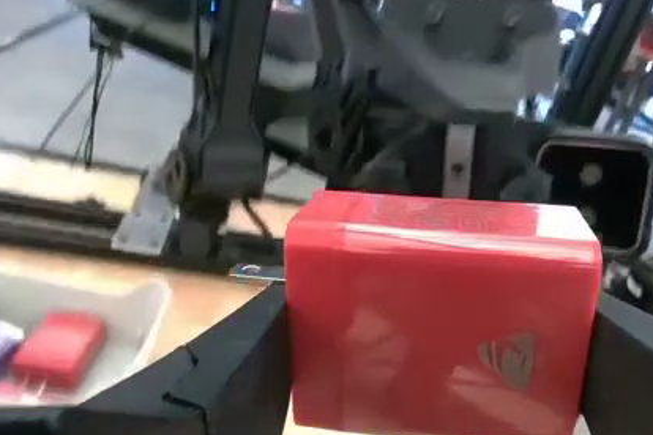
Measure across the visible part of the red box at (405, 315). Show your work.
Actual size ≈ 5.3 cm
Opposite edges: (290, 305), (588, 332)
Apparent size = √((588 - 290)² + (332 - 305)²) = 299 px
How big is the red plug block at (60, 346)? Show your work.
Actual size ≈ 6.3 cm
Opposite edges: (37, 385), (81, 312)
Apparent size = √((81 - 37)² + (385 - 312)²) = 85 px
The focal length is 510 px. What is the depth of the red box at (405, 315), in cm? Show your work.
Distance = focal length × actual size / apparent size = 510 × 5.3 / 299 = 9.0 cm
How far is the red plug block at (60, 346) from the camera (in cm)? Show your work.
Distance = focal length × actual size / apparent size = 510 × 6.3 / 85 = 37.8 cm
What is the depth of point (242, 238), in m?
0.62
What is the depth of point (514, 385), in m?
0.09
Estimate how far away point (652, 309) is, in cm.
70.6
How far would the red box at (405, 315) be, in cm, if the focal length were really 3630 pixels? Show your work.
Distance = focal length × actual size / apparent size = 3630 × 5.3 / 299 = 64.3 cm
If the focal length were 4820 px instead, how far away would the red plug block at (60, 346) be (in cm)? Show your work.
Distance = focal length × actual size / apparent size = 4820 × 6.3 / 85 = 357.2 cm
